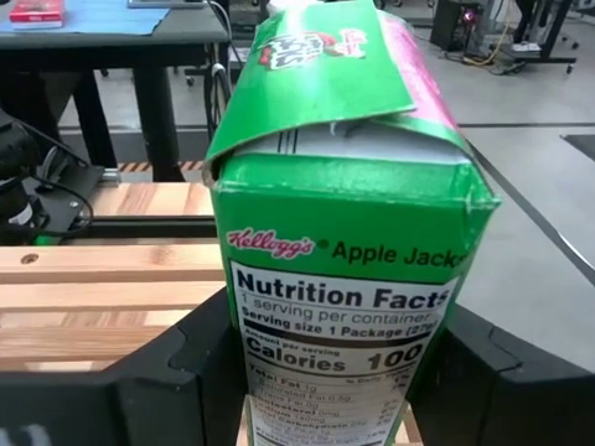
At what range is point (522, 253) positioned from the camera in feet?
5.687

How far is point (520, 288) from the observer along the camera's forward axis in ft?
5.168

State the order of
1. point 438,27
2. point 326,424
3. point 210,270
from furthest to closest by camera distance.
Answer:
1. point 438,27
2. point 210,270
3. point 326,424

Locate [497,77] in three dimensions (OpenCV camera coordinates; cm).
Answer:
(173.5, -126.5, 352.0)

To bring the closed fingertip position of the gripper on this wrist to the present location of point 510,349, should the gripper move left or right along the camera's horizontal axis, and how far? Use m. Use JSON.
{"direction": "right", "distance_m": 0.029}

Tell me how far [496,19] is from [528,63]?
52.3 cm

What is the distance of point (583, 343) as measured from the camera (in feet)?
4.551

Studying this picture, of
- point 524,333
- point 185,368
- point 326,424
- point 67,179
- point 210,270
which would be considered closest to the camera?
point 185,368

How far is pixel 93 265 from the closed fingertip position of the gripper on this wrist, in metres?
0.144

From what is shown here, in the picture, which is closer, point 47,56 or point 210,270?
point 210,270

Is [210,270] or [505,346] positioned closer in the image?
[505,346]

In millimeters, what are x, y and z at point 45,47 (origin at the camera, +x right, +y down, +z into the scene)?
(-421, -293, 644)

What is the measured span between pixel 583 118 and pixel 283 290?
353.7cm

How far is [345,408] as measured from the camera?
0.087m

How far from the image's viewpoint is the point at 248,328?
7.5 centimetres

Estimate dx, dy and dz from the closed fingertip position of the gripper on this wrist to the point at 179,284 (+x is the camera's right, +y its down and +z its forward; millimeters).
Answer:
(-64, 11, 84)

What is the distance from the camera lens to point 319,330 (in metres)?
0.071

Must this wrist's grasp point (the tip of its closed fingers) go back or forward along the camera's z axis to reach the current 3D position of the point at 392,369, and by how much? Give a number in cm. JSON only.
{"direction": "back", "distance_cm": 3.1}

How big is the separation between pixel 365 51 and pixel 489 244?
6.186 feet

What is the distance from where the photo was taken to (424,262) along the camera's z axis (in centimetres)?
6.1

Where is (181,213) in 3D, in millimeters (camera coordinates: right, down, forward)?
(-150, -12, 511)

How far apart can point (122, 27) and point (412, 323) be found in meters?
0.802

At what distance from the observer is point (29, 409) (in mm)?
32

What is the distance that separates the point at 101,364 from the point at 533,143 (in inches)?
115.14

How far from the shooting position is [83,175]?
0.546 meters

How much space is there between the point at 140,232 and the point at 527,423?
0.468 metres

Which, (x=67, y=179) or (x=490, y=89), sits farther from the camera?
(x=490, y=89)
